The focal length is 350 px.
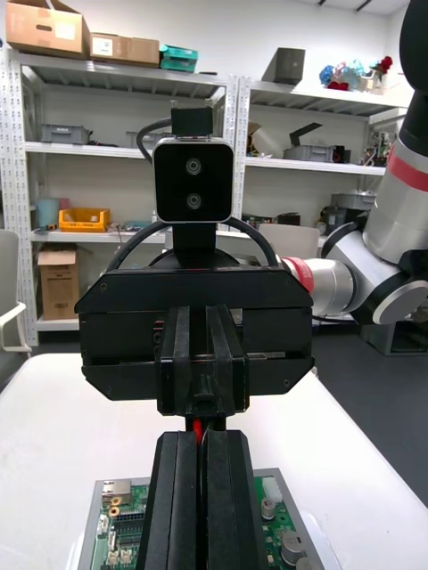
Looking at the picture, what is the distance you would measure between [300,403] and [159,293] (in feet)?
2.272

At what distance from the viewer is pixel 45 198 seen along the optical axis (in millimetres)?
2632

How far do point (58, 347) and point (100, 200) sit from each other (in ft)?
3.775

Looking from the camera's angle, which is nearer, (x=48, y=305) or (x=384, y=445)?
(x=384, y=445)

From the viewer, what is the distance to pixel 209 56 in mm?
2544

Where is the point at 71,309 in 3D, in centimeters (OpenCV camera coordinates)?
(-103.1, 19.1, 258.6)

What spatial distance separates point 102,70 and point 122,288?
2.460 m

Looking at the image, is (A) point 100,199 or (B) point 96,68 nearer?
(B) point 96,68

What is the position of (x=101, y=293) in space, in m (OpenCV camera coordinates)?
(-0.056, 0.005, 0.179)

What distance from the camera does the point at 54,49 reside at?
2.037 meters

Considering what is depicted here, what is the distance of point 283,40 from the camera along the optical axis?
2.613m

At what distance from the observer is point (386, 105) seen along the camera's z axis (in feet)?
8.421

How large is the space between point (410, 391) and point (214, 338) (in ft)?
8.275

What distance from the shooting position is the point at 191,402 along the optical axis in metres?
0.113

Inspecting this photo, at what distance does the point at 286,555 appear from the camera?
0.913 feet

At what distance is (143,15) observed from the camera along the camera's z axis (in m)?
2.420

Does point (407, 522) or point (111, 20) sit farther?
point (111, 20)

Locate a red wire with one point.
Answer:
(196, 428)
